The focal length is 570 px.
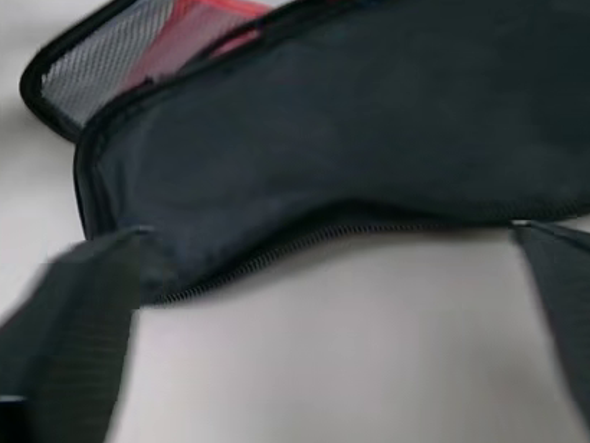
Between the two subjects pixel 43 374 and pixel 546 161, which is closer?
pixel 43 374

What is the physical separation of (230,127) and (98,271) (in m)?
0.17

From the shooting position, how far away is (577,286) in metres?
0.09

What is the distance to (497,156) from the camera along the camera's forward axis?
19.2 cm

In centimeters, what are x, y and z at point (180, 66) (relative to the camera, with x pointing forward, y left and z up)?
(27.7, 5.7, 7.7)

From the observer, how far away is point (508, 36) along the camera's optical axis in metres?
0.23

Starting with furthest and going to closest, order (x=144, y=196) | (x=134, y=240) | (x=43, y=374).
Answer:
(x=144, y=196)
(x=134, y=240)
(x=43, y=374)

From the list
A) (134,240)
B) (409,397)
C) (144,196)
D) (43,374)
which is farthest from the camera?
(144,196)

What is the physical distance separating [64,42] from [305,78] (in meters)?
0.17

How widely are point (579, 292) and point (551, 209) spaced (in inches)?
3.80

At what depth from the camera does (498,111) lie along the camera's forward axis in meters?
0.20

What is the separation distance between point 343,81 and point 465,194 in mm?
83

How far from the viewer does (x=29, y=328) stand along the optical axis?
66 mm

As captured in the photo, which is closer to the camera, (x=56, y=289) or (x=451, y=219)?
(x=56, y=289)

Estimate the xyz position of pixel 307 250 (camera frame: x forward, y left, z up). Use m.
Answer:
(0.198, -0.004, -0.010)

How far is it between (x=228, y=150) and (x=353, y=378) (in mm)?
111

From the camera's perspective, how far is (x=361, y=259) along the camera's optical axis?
0.620ft

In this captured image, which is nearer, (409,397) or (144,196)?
(409,397)

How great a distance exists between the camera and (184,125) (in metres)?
0.25

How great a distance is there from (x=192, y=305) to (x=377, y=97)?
4.30 inches

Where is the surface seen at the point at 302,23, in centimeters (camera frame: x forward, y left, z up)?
(26.9, -0.4, 9.5)

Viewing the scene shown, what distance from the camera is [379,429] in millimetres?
153

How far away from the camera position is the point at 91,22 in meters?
0.34
